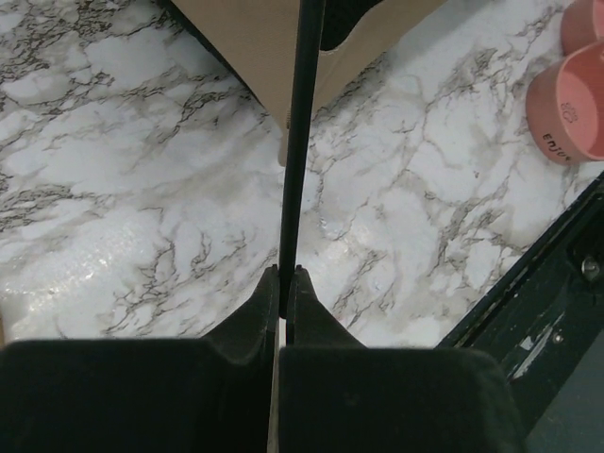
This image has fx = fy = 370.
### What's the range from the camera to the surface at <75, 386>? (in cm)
3 cm

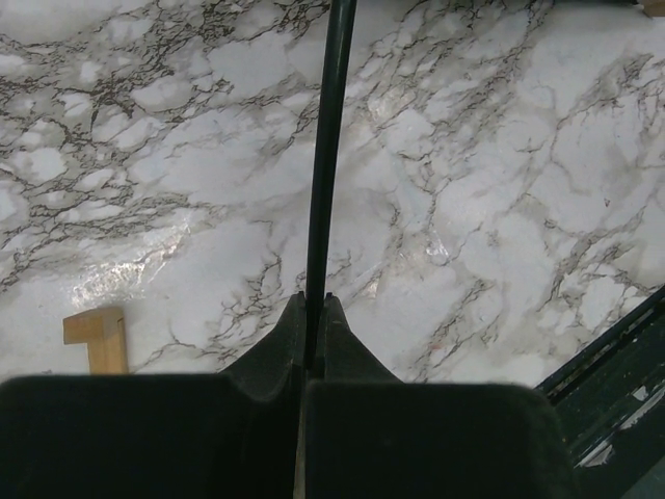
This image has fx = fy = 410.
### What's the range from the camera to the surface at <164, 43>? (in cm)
28 cm

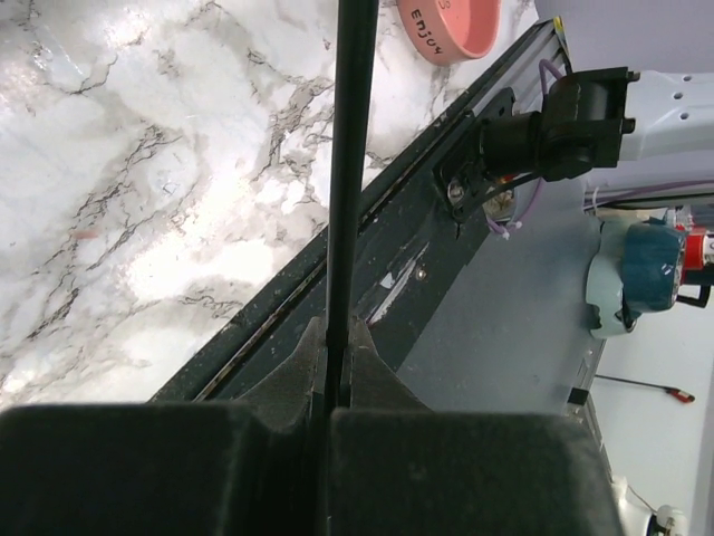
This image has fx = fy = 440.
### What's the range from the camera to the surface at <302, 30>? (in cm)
31 cm

